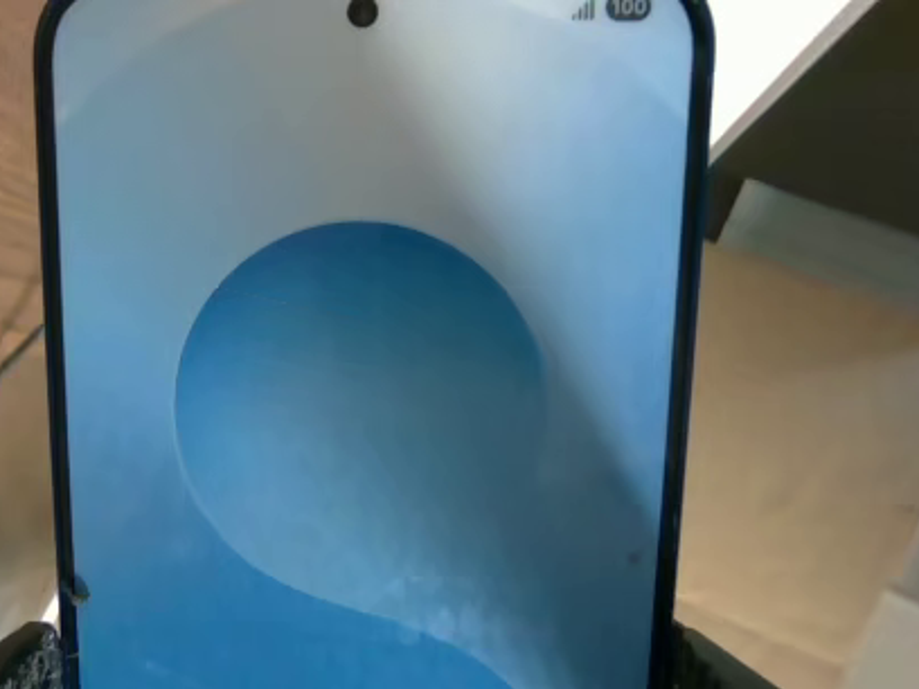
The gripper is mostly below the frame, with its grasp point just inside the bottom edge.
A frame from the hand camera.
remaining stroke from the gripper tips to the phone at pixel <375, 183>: 1.4 centimetres.
